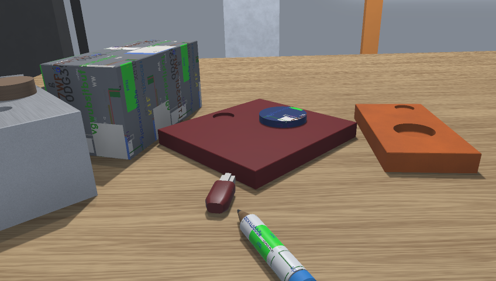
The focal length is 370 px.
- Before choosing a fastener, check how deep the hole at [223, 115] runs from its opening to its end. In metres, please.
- 0.004 m
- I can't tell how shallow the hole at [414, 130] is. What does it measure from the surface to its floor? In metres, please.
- 0.008 m
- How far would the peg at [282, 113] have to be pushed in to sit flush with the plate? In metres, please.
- 0.008 m
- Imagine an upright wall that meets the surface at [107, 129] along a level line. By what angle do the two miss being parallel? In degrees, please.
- 0°
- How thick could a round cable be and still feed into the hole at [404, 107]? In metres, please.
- 0.023 m
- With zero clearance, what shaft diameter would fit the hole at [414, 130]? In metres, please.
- 0.040 m
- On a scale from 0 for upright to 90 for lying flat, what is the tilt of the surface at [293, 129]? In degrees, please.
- 88°
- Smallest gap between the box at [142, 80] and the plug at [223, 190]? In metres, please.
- 0.112 m
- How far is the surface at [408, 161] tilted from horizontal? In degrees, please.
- 90°
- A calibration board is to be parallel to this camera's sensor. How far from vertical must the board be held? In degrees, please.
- 22°
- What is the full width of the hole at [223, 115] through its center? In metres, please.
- 0.026 m
